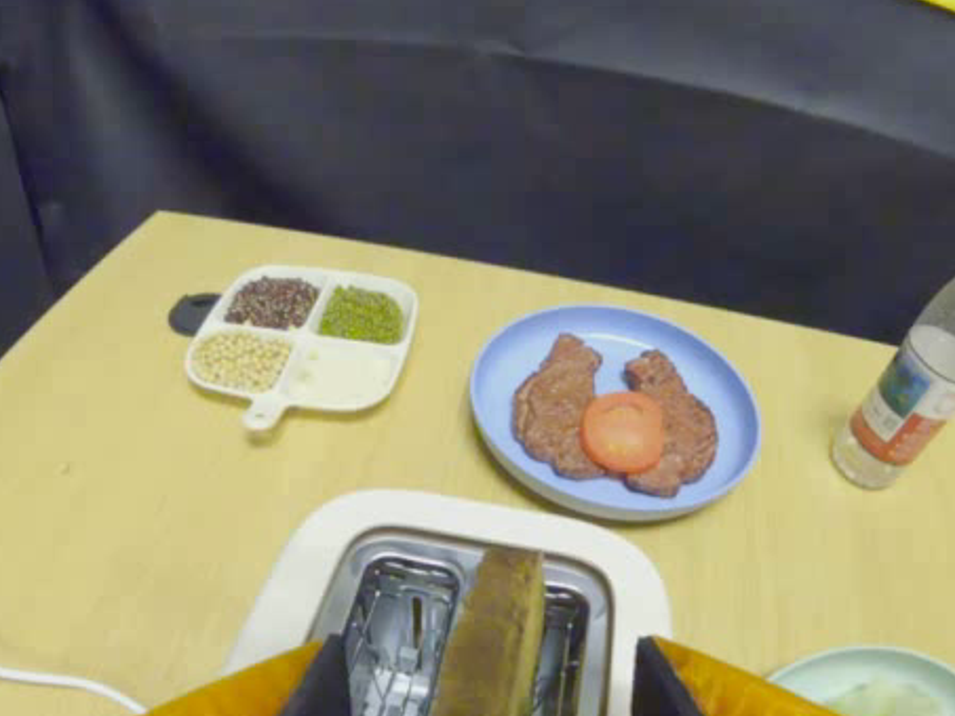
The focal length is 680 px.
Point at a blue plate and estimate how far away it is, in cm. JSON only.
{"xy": [618, 329], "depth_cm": 51.9}
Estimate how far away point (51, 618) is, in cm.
27.2
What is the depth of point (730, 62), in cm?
55.4
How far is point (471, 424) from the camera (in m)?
0.446
